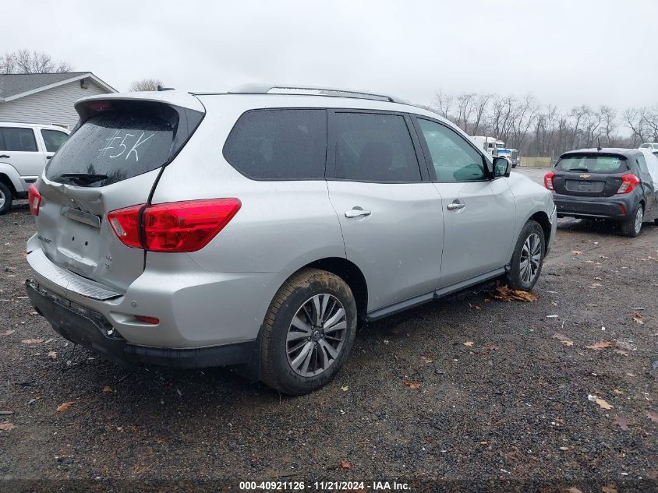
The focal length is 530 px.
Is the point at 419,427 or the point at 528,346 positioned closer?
the point at 419,427

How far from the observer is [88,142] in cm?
323

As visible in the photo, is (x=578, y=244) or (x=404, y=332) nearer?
(x=404, y=332)

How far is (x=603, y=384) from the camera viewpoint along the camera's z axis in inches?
142

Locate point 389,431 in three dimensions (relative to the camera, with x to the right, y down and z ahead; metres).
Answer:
(0.34, 1.06, 3.00)

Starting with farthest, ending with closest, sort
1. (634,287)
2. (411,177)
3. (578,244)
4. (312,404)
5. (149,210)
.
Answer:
(578,244) → (634,287) → (411,177) → (312,404) → (149,210)

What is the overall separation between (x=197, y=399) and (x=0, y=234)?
7626 mm

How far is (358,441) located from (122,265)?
1.58 meters

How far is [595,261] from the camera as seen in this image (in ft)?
24.8

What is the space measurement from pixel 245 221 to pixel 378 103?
5.66 ft

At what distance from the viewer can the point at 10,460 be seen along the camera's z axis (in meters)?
2.68

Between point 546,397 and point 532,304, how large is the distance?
6.98ft

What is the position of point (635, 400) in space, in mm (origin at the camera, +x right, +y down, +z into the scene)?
(1964, 991, 3378)

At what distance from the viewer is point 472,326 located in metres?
4.69

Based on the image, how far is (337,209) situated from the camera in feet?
10.8

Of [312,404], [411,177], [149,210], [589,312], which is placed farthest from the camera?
[589,312]

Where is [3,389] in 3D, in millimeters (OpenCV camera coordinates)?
(-2111, 930, 3411)

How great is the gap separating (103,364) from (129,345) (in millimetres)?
1278

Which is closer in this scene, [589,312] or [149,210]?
[149,210]

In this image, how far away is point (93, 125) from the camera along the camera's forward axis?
3.32 meters

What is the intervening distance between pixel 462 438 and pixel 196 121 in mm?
2290

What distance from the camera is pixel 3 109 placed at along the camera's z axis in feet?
78.1

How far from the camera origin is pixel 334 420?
3.12 metres
